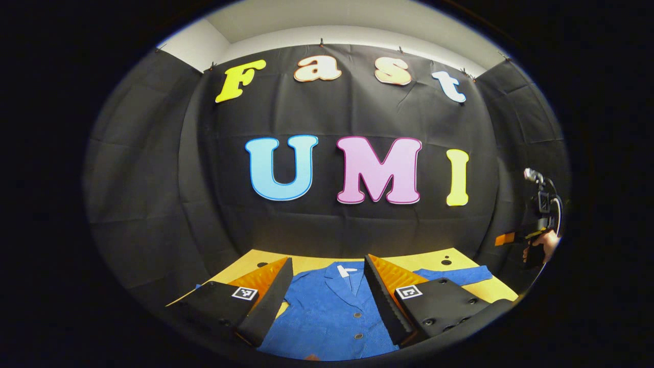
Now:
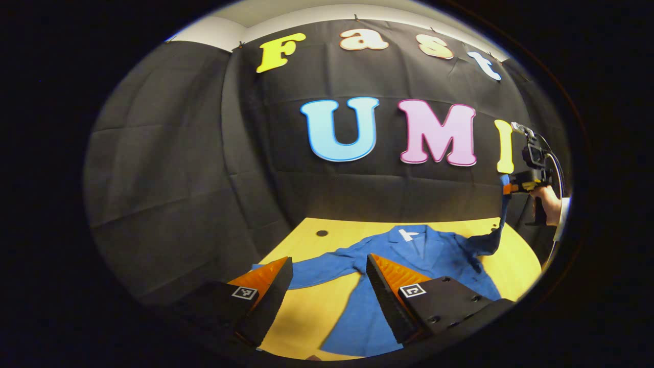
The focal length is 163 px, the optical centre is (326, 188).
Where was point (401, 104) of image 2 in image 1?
[340, 142]
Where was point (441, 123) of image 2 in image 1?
[381, 161]
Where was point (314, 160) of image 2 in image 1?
[255, 197]
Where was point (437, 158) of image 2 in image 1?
[375, 198]
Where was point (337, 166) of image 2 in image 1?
[276, 204]
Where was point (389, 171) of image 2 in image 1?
[326, 211]
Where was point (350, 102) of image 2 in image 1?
[291, 140]
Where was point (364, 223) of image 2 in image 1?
[304, 257]
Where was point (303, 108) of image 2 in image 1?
[247, 145]
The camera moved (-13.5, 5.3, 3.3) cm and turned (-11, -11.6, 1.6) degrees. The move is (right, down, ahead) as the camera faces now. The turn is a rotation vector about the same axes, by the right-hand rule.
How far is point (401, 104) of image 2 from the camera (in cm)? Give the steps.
In image 1: (340, 142)
Lens distortion: too large to triangulate
Estimated depth ≈ 53.8 cm
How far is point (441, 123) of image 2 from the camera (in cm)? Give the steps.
In image 1: (381, 161)
Lens distortion: too large to triangulate
Estimated depth ≈ 50.1 cm
